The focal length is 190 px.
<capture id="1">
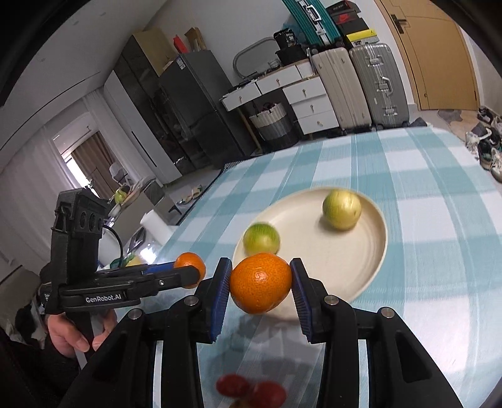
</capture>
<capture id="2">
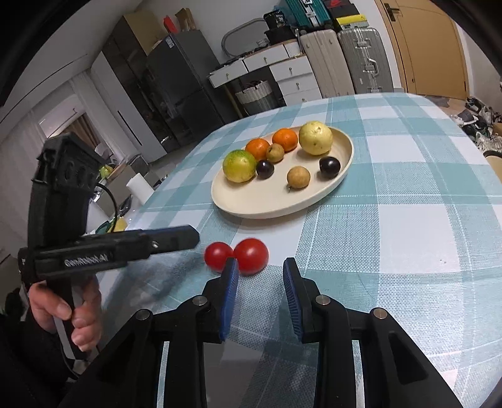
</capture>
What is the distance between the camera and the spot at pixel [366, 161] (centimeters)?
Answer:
21.9 centimeters
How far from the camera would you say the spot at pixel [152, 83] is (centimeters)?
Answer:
200.5 centimeters
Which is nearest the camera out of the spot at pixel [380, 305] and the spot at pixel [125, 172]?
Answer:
the spot at pixel [380, 305]
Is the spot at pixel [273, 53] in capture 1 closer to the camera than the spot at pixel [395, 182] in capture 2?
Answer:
no
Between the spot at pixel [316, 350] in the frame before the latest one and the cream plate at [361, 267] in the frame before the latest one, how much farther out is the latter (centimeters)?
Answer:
4.0 centimeters
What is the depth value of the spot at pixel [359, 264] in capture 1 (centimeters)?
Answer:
19.5 centimeters
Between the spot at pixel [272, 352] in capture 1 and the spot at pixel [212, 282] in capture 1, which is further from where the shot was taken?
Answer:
the spot at pixel [272, 352] in capture 1
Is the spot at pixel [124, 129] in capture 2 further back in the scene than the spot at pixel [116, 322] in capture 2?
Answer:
yes
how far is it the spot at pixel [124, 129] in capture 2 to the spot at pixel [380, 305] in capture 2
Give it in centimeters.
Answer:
425.6 centimeters
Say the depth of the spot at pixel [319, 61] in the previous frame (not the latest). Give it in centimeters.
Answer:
111.8 centimeters
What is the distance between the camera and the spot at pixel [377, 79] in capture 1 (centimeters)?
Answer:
99.0 centimeters
